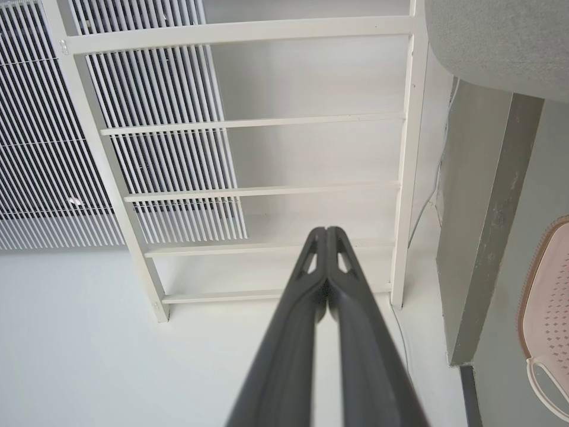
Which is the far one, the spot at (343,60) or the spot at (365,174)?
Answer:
The spot at (365,174)
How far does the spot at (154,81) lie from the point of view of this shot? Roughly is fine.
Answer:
Roughly 0.78m
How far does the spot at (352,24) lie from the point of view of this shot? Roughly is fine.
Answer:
Roughly 0.65m
